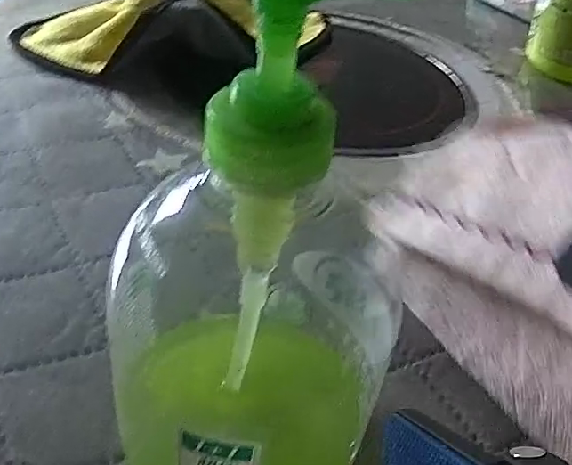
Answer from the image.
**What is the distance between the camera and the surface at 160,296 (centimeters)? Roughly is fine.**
15 cm or so.

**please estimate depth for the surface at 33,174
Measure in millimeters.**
Somewhere near 346 mm.

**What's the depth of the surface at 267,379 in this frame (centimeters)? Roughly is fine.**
Depth: 15 cm.

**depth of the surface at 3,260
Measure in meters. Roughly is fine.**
It's roughly 0.29 m from the lens.

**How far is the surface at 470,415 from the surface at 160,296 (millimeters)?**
It's about 152 mm.

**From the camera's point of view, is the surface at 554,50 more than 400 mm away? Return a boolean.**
true

